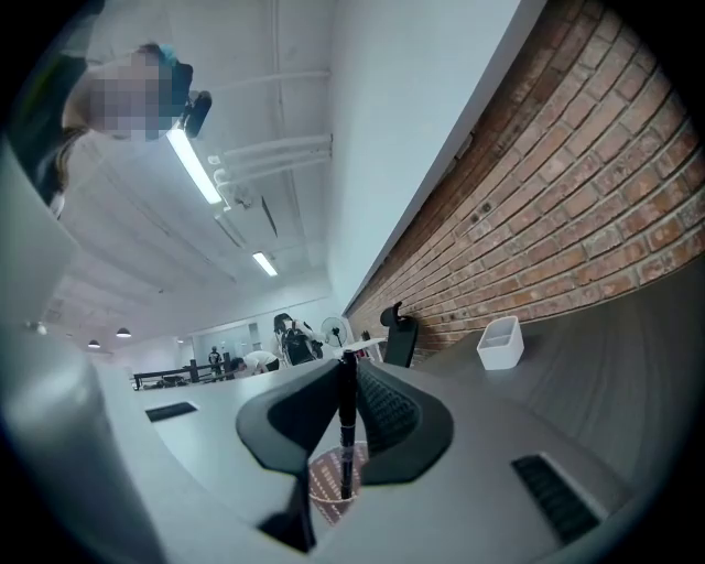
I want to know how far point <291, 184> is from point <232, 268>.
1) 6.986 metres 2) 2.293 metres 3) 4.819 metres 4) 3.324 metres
4
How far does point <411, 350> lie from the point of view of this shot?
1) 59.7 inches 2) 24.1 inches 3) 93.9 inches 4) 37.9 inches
4
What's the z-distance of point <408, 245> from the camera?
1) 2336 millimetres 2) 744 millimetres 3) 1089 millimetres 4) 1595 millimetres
3
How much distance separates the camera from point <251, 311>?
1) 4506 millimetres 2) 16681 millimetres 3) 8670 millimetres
1
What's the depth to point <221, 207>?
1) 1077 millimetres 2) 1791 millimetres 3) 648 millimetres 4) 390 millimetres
2
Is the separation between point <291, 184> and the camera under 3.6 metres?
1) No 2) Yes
2
